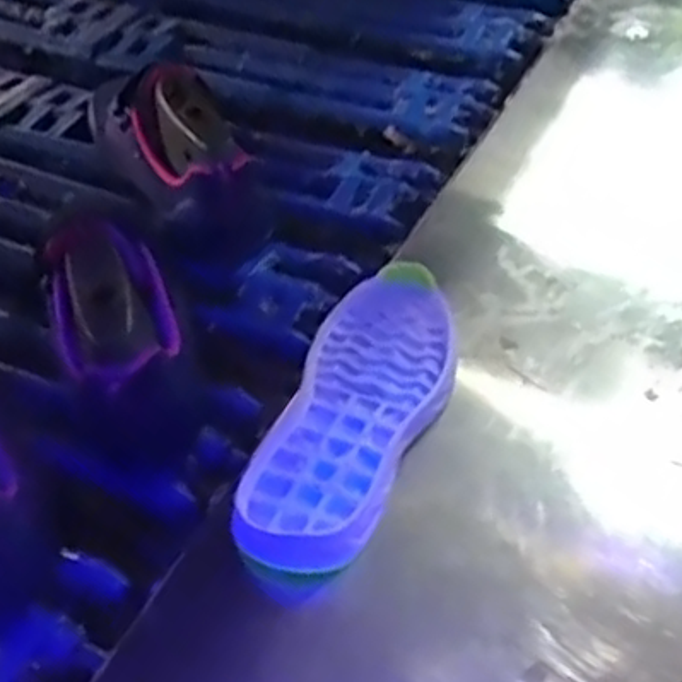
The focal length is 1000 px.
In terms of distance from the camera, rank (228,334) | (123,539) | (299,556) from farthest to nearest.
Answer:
(228,334) → (123,539) → (299,556)

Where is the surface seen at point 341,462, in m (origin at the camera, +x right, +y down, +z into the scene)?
(0.000, 0.061, 0.497)

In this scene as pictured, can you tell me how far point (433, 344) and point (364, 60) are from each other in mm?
442

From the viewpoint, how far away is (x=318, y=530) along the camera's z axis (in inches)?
18.06

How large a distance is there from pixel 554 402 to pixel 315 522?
6.21 inches

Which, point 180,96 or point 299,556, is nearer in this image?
point 299,556

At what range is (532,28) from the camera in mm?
937

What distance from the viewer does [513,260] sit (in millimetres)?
631

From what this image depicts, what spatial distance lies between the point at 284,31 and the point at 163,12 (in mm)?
123

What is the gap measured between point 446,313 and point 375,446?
0.109 m

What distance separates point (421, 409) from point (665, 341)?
153mm

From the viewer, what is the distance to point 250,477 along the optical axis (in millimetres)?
491

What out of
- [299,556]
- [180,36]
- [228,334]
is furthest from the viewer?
[180,36]

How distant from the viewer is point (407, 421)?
0.520 m

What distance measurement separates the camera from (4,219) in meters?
0.734

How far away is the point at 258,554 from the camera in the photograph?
0.457 metres

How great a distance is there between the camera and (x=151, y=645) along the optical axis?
0.536 metres

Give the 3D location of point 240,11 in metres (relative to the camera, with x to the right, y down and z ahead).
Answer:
(-0.096, -0.313, 0.983)

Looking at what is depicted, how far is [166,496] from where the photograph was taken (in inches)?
21.14

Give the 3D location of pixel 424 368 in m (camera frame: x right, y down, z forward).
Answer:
(0.046, 0.015, 0.552)

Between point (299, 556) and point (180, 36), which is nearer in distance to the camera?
point (299, 556)

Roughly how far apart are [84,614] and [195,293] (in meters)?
0.246

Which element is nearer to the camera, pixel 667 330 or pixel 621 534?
pixel 621 534
